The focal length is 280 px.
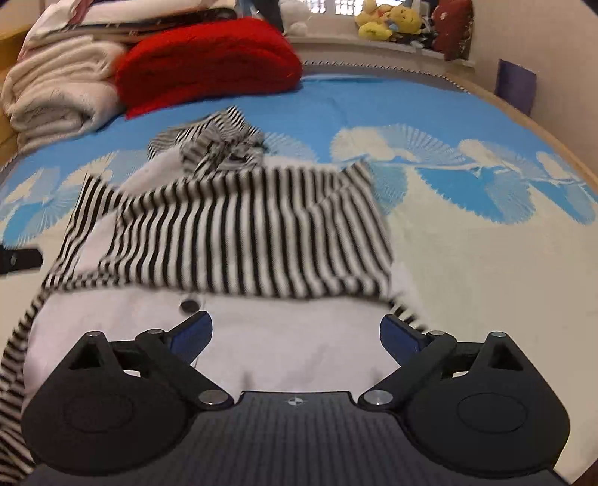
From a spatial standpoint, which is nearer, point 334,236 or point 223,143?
point 334,236

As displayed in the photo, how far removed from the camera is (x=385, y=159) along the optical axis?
0.467 metres

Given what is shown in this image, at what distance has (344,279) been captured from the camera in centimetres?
27.1

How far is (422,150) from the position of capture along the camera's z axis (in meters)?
0.496

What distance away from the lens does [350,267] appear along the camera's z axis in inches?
11.16

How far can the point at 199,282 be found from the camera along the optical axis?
0.272m

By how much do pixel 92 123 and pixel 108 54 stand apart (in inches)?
9.46

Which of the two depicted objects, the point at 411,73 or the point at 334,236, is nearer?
the point at 334,236

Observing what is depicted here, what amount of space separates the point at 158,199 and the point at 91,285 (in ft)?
0.469

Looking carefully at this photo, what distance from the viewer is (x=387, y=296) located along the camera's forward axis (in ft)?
0.855

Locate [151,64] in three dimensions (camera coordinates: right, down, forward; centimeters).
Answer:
(-41.7, -53.7, 59.6)

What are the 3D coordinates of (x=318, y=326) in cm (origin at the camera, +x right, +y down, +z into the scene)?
(1.9, 6.9, 24.6)

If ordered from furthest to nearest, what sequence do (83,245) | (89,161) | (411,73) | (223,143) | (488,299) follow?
(411,73)
(89,161)
(223,143)
(83,245)
(488,299)

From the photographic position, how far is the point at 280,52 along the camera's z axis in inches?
26.01

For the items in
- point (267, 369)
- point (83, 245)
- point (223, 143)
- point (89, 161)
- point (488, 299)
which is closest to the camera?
point (267, 369)

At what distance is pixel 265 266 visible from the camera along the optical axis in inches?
11.28

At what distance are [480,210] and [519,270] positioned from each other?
12.3cm

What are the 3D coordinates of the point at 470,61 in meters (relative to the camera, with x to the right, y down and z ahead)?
(0.919, -1.002, 1.011)

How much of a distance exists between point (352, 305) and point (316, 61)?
1.237 m

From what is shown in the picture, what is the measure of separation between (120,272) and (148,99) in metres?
0.706

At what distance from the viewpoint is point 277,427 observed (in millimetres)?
48

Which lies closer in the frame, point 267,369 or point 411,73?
point 267,369

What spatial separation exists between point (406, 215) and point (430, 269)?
0.099 metres
